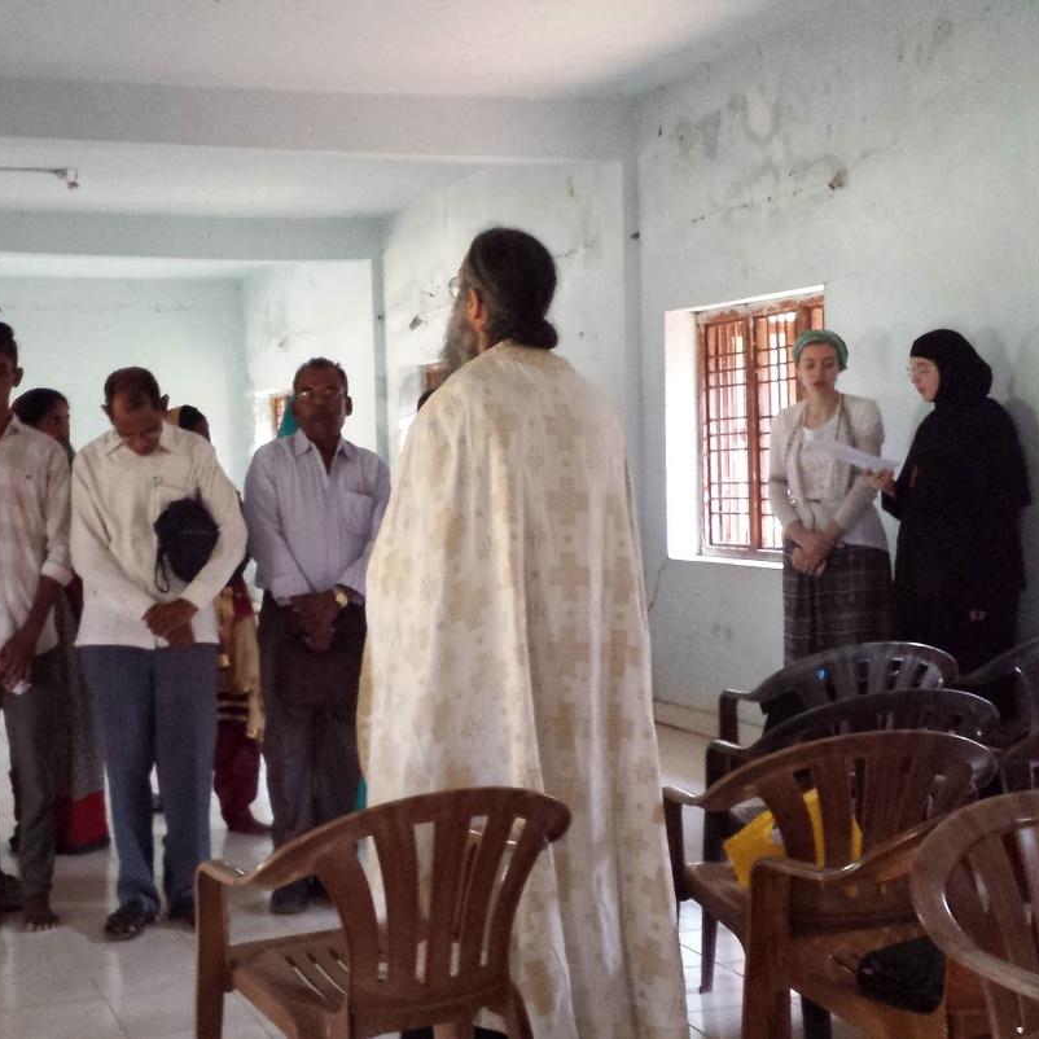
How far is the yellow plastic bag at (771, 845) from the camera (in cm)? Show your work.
Edge pixels: (726, 862), (859, 825)
Physical size ≈ 26.8 cm
Size in the image = √((859 − 726)² + (862 − 825)²) = 138 px
Focal length ≈ 1480 px
Depth = focal length × physical size / size in the image = 1480 × 26.8 / 138 = 287.4 cm
